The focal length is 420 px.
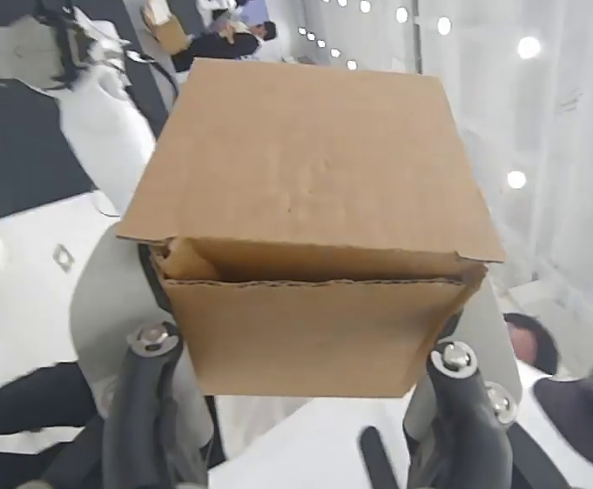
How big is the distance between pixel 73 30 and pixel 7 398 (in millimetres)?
1099

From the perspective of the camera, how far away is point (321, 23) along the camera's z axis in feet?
24.172

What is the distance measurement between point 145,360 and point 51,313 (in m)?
2.075

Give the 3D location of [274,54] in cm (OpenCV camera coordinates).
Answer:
(-38.5, -338.5, 745.3)

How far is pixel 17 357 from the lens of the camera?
154.9 cm

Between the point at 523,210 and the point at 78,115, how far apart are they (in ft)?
18.408

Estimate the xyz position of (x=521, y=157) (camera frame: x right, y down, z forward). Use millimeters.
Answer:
(2700, -1053, 4924)

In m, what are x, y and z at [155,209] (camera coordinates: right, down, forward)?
(-0.030, -0.007, 0.088)

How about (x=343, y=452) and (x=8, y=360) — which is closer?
(x=343, y=452)

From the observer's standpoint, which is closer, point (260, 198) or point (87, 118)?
point (260, 198)

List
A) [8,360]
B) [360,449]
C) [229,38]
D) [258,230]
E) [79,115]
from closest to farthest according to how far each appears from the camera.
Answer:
[258,230] < [360,449] < [79,115] < [8,360] < [229,38]

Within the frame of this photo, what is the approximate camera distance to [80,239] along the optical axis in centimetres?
227.3

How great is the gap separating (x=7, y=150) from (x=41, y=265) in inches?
35.37

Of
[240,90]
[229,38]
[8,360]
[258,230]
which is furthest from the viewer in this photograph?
[229,38]

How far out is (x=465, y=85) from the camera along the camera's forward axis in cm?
531.2

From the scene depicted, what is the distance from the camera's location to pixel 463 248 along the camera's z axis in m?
0.088

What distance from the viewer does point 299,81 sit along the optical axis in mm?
121

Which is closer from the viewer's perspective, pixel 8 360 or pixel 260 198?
pixel 260 198

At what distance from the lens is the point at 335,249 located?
8.6cm

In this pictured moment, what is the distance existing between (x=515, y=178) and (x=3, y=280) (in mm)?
5250

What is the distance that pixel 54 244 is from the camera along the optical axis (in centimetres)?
202.1

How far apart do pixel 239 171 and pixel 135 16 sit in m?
1.204

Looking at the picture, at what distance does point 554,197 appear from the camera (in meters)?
4.617
